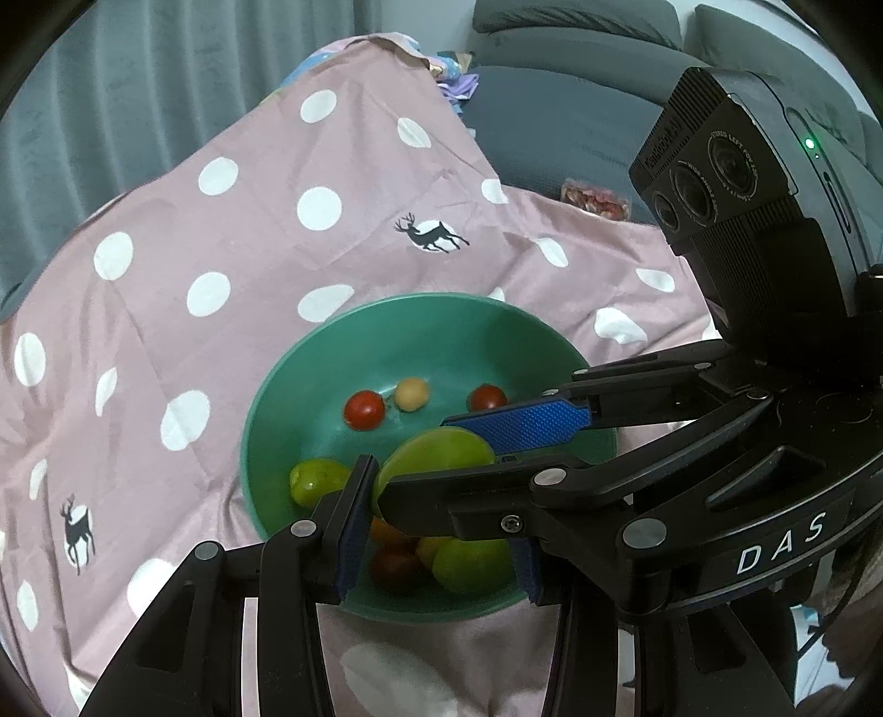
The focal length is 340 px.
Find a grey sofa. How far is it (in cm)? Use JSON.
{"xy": [551, 99], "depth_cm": 49.4}
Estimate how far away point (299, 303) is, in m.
0.364
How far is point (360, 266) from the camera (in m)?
0.415
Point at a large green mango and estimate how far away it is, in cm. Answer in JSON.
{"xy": [442, 451], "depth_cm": 10.1}
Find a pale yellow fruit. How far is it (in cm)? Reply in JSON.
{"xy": [413, 392], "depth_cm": 25.1}
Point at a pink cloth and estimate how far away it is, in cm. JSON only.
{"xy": [222, 247], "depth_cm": 38.2}
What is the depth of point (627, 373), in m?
0.125
